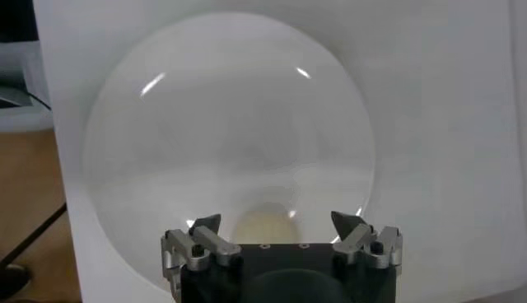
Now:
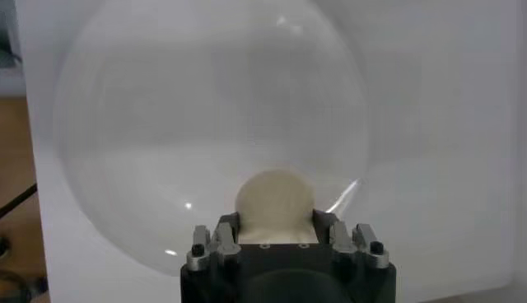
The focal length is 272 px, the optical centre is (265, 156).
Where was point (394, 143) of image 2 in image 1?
[396, 158]
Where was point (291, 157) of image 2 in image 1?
[300, 180]
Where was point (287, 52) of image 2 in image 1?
[290, 84]
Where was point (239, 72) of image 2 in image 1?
[246, 106]
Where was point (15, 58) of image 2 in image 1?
[31, 97]
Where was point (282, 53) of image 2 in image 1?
[284, 86]
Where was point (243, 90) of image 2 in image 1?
[251, 123]
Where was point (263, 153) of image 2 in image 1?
[274, 179]
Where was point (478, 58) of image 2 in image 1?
[469, 72]
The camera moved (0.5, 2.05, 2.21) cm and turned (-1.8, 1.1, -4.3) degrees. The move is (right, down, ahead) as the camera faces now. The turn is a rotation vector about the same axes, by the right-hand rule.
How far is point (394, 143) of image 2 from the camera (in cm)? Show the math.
In image 1: (396, 158)
Lens distortion: small
Without the rotation = (396, 158) rotated by (1.8, -1.1, 4.3) degrees = (389, 159)
Parallax in y = 159 - 143 = 16 px
Pixels from centre = 159 - 156 = 3 px
Depth = (focal length × move down - pixels from centre × move ahead) / parallax = (272 × 2.05 - 3 × 2.21) / 16 = (557.6 - 6.63) / 16 = 550.97 / 16 = 34.4 cm
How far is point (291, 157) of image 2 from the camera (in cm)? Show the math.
In image 1: (300, 180)
Lens distortion: small
Without the rotation = (300, 180) rotated by (1.8, -1.1, 4.3) degrees = (293, 174)
Parallax in y = 174 - 157 = 17 px
Pixels from centre = 174 - 156 = 18 px
Depth = (focal length × move down - pixels from centre × move ahead) / parallax = (272 × 2.05 - 18 × 2.21) / 17 = (557.6 - 39.78) / 17 = 517.82 / 17 = 30.5 cm
